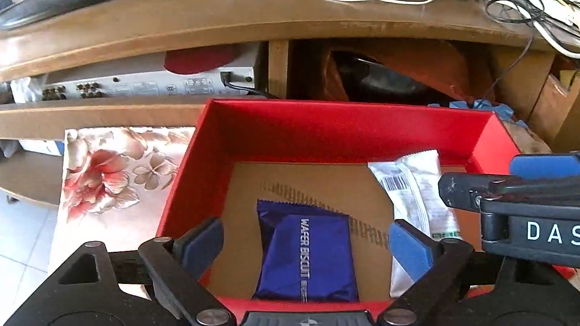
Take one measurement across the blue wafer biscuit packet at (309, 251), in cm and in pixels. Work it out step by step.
Actual span: about 6.9 cm
Edge pixels: (261, 250), (352, 253)
Span in the image = sqrt((352 - 261)^2 + (253 - 250)^2) = 91 px
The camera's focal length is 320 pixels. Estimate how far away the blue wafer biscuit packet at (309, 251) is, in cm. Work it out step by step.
Distance from the camera = focal length * actual span / span in the image = 320 * 6.9 / 91 = 24.3 cm
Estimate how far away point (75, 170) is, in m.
0.295
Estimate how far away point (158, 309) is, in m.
0.057
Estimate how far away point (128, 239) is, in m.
0.238
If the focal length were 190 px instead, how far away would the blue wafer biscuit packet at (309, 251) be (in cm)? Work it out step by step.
Distance from the camera = focal length * actual span / span in the image = 190 * 6.9 / 91 = 14.4 cm
